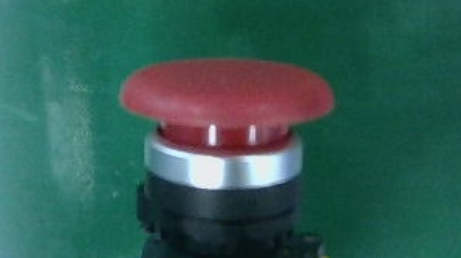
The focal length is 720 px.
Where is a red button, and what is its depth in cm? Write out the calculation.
Position in the image: (225, 102)
Edge pixels: (122, 104), (333, 104)
Size in pixels = 333 - 122 = 211 px
Real size ≈ 4.3 cm
Depth = focal length * real size / size in pixels = 720 * 4.3 / 211 = 14.7 cm
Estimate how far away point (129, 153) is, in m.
0.188
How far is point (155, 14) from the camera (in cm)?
18.3
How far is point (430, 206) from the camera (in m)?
0.186
